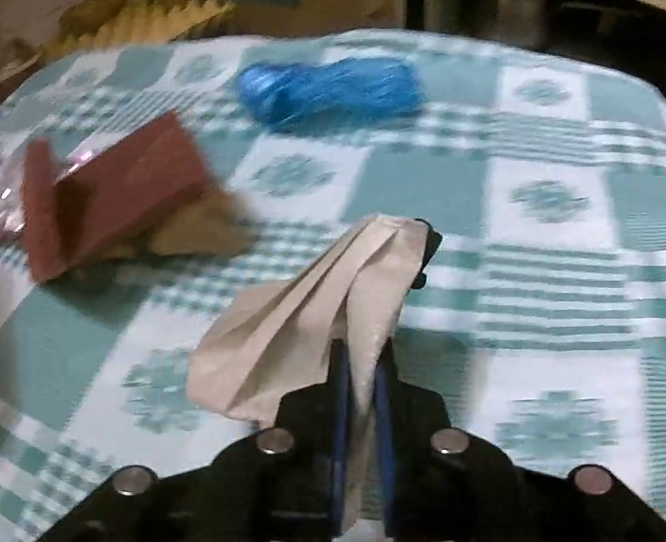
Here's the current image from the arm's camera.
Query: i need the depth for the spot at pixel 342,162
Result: 0.296 m
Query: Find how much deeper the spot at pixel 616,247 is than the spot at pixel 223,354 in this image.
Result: 0.087 m
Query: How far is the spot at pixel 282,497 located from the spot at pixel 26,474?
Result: 0.164 m
